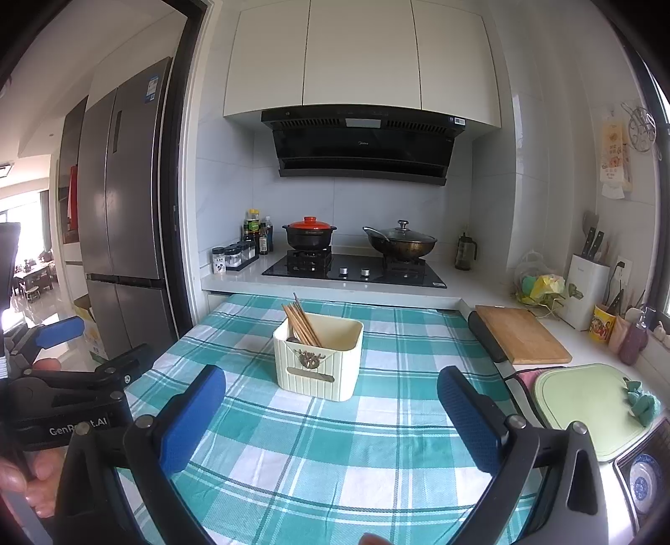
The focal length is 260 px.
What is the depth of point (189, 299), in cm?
95.4
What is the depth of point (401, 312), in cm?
86.9
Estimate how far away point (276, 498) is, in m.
0.274
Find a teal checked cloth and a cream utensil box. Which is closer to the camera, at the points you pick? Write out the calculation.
Teal checked cloth: at (282, 468), depth ~ 32.7 cm
Cream utensil box: at (326, 373), depth ~ 46.4 cm
Comparison: 32.7 < 46.4
Closer: teal checked cloth
